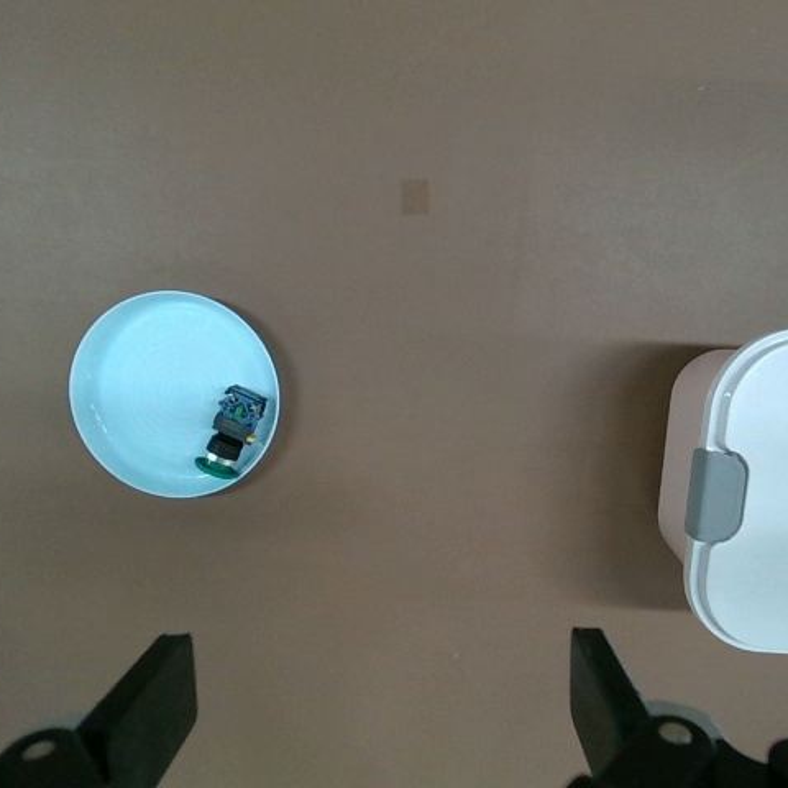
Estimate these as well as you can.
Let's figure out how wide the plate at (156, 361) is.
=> Approx. 18.4cm
